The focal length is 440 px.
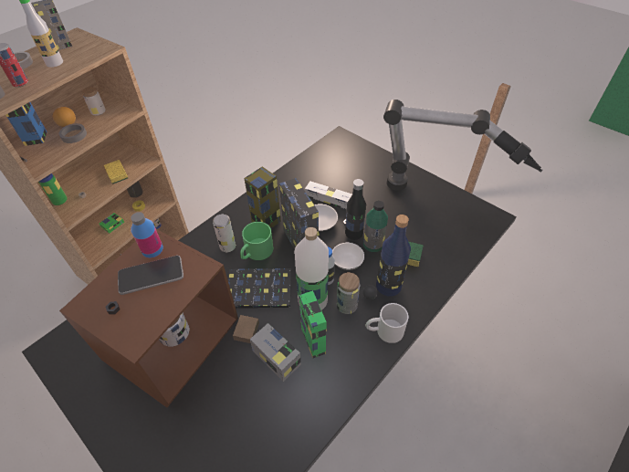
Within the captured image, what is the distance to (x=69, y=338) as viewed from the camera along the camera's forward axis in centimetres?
124.9

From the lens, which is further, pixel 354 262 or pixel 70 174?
pixel 70 174

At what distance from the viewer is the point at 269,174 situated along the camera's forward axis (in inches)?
53.80

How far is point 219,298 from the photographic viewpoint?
1.24 m

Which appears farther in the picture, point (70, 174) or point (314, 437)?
point (70, 174)

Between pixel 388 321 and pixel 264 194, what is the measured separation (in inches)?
20.89

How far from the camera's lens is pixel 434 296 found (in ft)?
4.36

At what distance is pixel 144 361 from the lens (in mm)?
1194

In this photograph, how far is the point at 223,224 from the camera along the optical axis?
1342 mm

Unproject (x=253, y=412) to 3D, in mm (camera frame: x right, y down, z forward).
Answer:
(-153, 440, 1117)

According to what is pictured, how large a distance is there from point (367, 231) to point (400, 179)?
0.32 m

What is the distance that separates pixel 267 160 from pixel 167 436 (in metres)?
2.06

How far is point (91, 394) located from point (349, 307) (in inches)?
28.25

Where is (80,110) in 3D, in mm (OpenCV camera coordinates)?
(-992, -531, 1841)

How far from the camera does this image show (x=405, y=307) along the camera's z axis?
1.31m

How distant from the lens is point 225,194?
2690 millimetres
